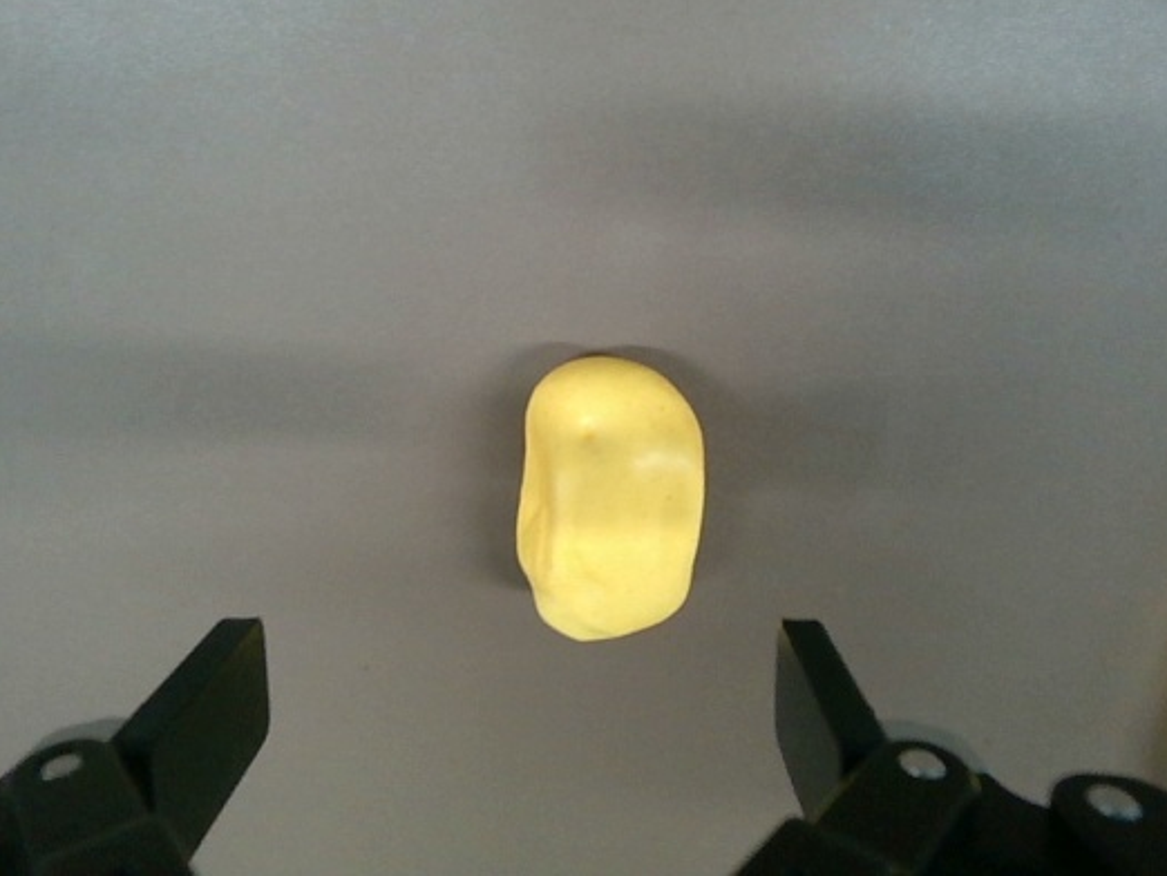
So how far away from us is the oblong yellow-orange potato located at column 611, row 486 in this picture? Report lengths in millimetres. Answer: 251 millimetres.
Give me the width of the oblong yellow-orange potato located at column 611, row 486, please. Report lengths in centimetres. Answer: 5.8 centimetres.
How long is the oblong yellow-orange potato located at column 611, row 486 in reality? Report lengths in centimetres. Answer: 8.6 centimetres.
